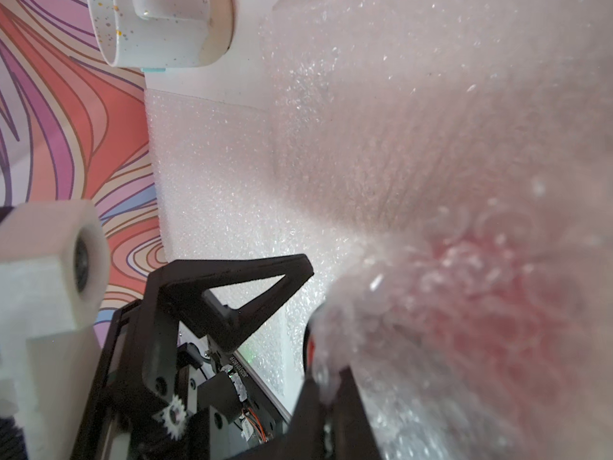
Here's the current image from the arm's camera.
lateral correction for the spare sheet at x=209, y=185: Left: 6 inches
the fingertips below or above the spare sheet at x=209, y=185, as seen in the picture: Below
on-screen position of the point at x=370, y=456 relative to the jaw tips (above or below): Below
